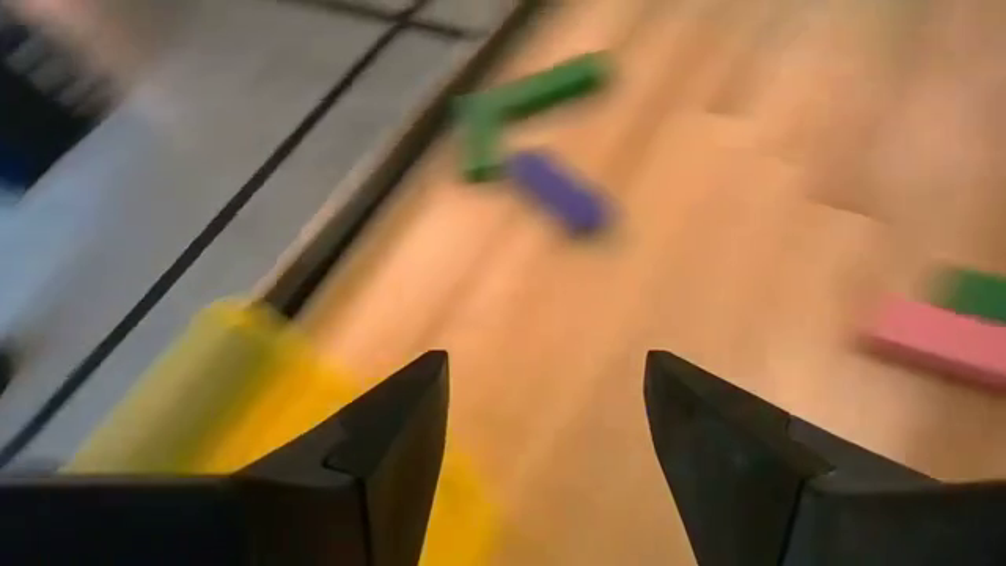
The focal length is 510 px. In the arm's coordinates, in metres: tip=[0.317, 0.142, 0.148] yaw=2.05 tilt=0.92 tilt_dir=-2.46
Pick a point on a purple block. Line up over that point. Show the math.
Purple block: at (563, 194)
Where the gripper would land: (617, 494)
Offset right in the picture: about -0.012 m
Offset up in the picture: about 0.168 m
Picture right, in the arm's axes = (cos(yaw), sin(yaw)) = (cos(2.05), sin(2.05)) = (-0.461, 0.887)
Picture up, in the arm's axes = (-sin(yaw), cos(yaw)) = (-0.887, -0.461)
Move = offset right * picture right + offset up * picture up = -0.012 * (-0.461, 0.887) + 0.168 * (-0.887, -0.461) = (-0.143, -0.088) m
New position = tip + move = (0.317, 0.142) + (-0.143, -0.088) = (0.174, 0.054) m
Length of the move = sqrt((-0.143)^2 + (-0.088)^2) = 0.168 m
Lined up to begin with (within 0.02 m)? 0.168 >= 0.02, so no
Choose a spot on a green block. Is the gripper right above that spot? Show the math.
Green block: at (972, 290)
Where the gripper would land: (617, 494)
Offset right in the picture: about 0.170 m
Offset up in the picture: about 0.077 m
Picture right, in the arm's axes = (cos(yaw), sin(yaw)) = (cos(2.05), sin(2.05)) = (-0.461, 0.887)
Picture up, in the arm's axes = (-sin(yaw), cos(yaw)) = (-0.887, -0.461)
Move = offset right * picture right + offset up * picture up = 0.170 * (-0.461, 0.887) + 0.077 * (-0.887, -0.461) = (-0.147, 0.115) m
New position = tip + move = (0.317, 0.142) + (-0.147, 0.115) = (0.170, 0.257) m
Length of the move = sqrt((-0.147)^2 + 0.115^2) = 0.187 m
Lined up (within 0.02 m)? 0.187 >= 0.02, so no
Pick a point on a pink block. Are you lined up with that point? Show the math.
Pink block: at (920, 332)
Where the gripper would land: (617, 494)
Offset right in the picture: about 0.142 m
Offset up in the picture: about 0.059 m
Picture right, in the arm's axes = (cos(yaw), sin(yaw)) = (cos(2.05), sin(2.05)) = (-0.461, 0.887)
Picture up, in the arm's axes = (-sin(yaw), cos(yaw)) = (-0.887, -0.461)
Move = offset right * picture right + offset up * picture up = 0.142 * (-0.461, 0.887) + 0.059 * (-0.887, -0.461) = (-0.118, 0.099) m
New position = tip + move = (0.317, 0.142) + (-0.118, 0.099) = (0.199, 0.241) m
Length of the move = sqrt((-0.118)^2 + 0.099^2) = 0.154 m
Lined up (within 0.02 m)? 0.154 >= 0.02, so no
